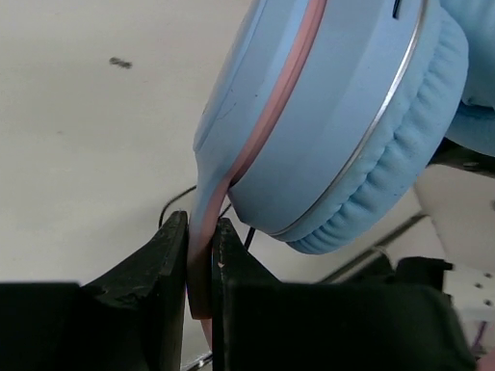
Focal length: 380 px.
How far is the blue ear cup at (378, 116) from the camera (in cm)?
9.5
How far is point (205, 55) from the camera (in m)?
0.579
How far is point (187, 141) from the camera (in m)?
0.517
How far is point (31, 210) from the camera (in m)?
0.389
